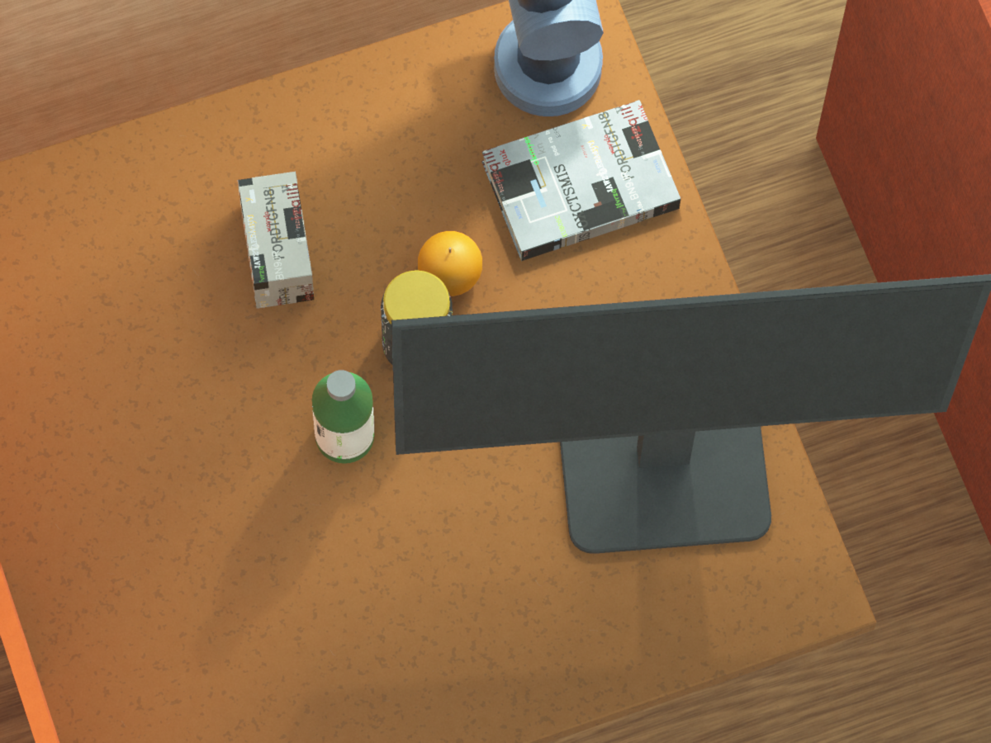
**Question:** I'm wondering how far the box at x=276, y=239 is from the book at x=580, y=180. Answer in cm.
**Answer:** Approximately 35 cm.

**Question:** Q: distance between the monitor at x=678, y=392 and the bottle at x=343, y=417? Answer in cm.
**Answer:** That's roughly 37 cm.

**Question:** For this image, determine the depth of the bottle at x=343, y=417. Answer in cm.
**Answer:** Somewhere near 391 cm.

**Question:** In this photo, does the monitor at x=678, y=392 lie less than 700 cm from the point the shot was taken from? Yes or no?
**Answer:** Yes.

